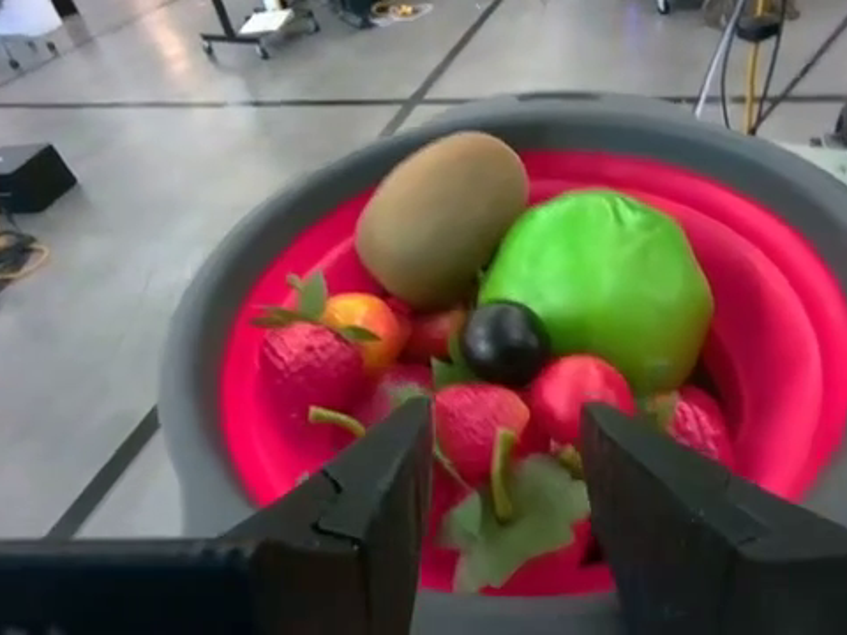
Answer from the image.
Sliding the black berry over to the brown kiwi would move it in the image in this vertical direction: up.
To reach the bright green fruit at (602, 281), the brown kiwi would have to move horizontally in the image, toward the right.
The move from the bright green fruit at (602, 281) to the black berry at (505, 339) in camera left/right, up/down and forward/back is 0.029 m left, 0.016 m down and 0.014 m back.
